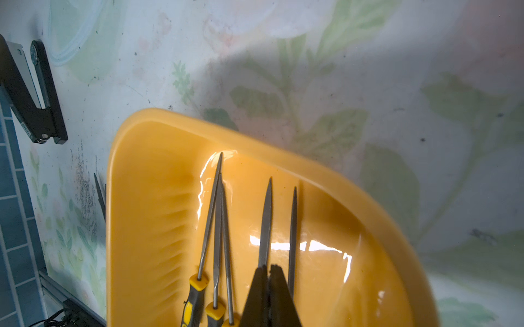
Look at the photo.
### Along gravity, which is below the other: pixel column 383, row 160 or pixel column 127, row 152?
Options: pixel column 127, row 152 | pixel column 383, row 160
pixel column 383, row 160

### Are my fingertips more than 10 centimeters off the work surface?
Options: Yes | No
No

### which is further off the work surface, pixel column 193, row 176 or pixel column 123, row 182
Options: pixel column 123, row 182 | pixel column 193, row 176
pixel column 123, row 182

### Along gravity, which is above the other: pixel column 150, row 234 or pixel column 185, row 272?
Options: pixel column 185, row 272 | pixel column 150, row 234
pixel column 150, row 234

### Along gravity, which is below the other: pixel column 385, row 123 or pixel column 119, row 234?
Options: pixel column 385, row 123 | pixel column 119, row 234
pixel column 385, row 123

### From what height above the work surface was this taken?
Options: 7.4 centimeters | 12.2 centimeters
12.2 centimeters

